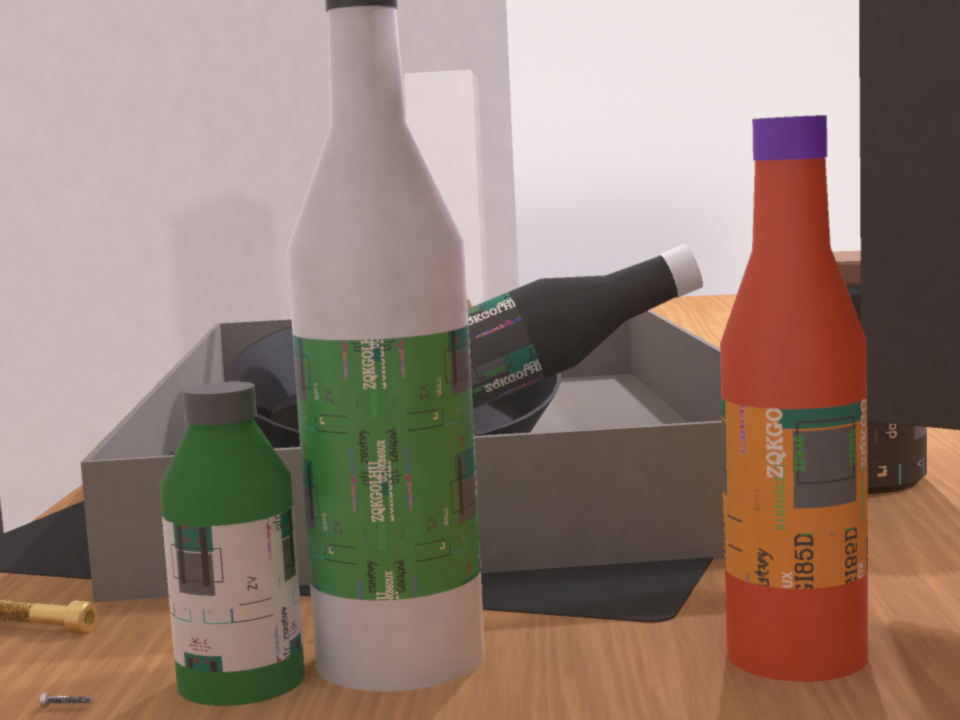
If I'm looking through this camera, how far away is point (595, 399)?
120.1 cm
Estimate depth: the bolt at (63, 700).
57.4 cm
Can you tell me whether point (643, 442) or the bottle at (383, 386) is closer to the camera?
The bottle at (383, 386)
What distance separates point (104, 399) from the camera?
382.8 cm
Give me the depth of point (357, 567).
56.9 cm
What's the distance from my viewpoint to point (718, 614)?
64.9 cm
